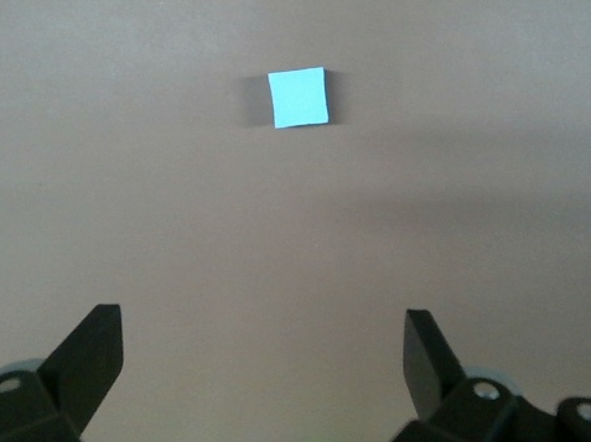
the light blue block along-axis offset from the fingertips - 0.37 m
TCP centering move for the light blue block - right 0.01 m, up 0.10 m
